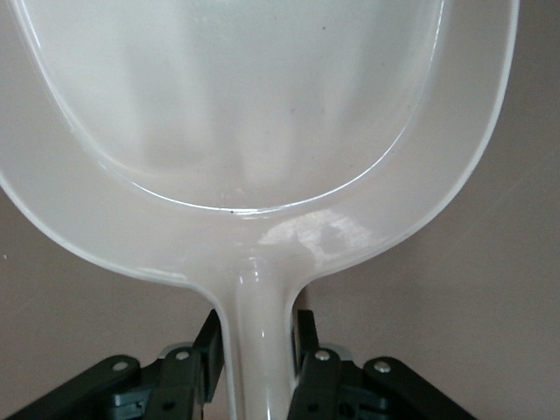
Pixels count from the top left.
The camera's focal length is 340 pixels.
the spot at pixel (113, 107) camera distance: 175 mm
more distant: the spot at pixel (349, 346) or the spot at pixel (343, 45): the spot at pixel (349, 346)
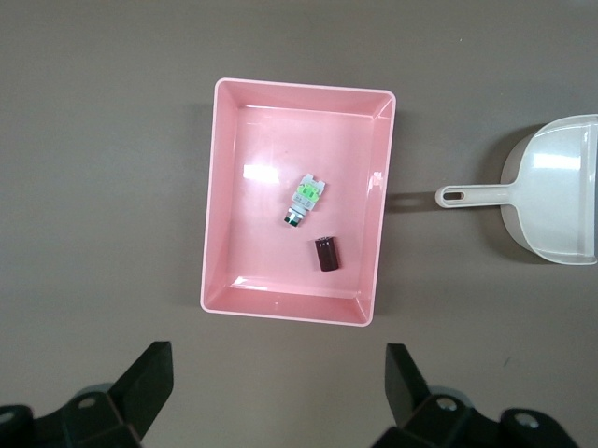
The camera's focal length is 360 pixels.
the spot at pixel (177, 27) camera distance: 571 mm
